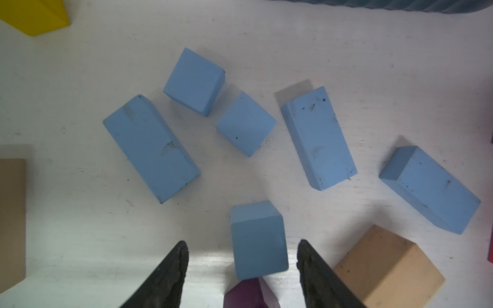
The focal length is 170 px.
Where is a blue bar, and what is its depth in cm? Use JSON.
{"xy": [150, 147], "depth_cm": 10.7}
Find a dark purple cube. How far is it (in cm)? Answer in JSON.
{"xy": [245, 296], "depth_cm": 10.7}
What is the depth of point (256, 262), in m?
0.10
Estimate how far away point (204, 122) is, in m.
0.12
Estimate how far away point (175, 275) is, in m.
0.08
